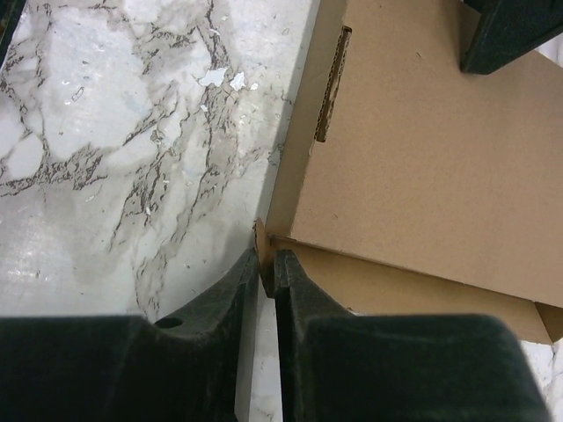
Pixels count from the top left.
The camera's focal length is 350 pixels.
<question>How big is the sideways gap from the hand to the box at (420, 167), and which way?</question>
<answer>right: 68 mm</answer>
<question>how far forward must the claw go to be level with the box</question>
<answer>31 mm</answer>
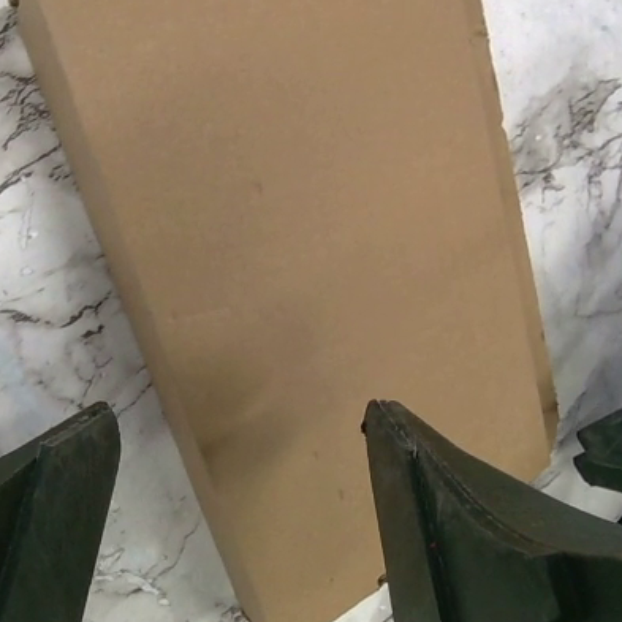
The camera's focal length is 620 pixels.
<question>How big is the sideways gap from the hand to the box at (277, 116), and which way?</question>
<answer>right: 9 mm</answer>
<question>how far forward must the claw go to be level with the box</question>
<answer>74 mm</answer>
